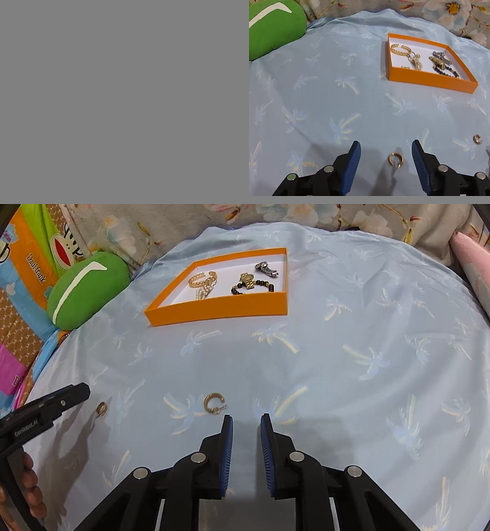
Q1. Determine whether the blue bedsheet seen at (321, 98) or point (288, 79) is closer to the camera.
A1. The closer one is the blue bedsheet seen at (321, 98).

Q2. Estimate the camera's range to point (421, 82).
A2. Roughly 24.2 cm from the viewpoint.

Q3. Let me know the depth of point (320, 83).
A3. Roughly 23.1 cm.

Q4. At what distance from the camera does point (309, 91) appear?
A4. Estimated at 21.6 cm.

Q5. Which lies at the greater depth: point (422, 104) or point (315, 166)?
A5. Point (422, 104) sits farther back.

